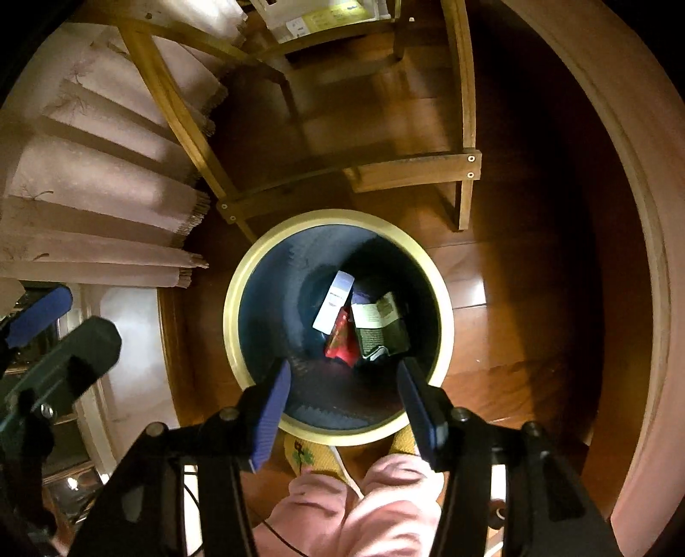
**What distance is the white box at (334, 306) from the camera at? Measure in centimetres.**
approx. 45.9 centimetres

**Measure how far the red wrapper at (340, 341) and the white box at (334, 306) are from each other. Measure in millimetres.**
approx. 63 millimetres

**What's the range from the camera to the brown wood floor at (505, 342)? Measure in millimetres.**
approx. 418 millimetres

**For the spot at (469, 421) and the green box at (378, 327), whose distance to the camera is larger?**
the green box at (378, 327)

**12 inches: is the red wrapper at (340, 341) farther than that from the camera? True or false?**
true

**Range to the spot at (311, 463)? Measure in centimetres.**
approx. 44.3 centimetres

